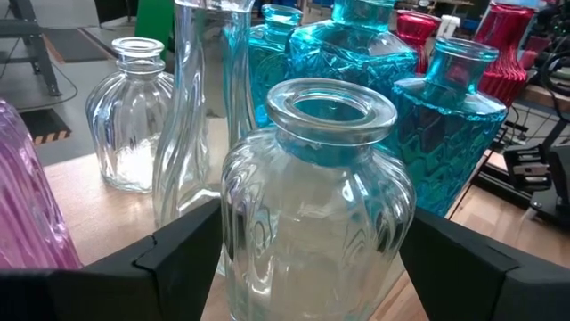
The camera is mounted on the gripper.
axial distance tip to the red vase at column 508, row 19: 121 mm
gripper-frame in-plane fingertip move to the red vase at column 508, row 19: 140 mm right and 81 mm up
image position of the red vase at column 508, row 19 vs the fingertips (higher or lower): higher
